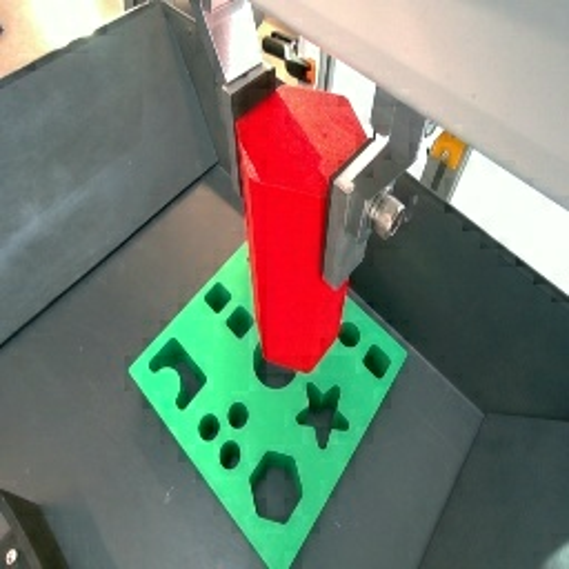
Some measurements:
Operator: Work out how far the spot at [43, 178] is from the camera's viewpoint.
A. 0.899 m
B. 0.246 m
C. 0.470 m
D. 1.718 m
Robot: C
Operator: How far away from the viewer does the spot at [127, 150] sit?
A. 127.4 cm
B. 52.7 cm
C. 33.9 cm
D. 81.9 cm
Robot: B
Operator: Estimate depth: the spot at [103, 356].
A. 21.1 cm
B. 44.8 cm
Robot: B
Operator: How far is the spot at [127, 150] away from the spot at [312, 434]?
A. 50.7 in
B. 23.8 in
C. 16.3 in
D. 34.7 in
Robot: C
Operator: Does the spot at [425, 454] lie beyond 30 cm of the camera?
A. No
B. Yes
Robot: B
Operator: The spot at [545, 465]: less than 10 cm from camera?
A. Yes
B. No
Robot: B
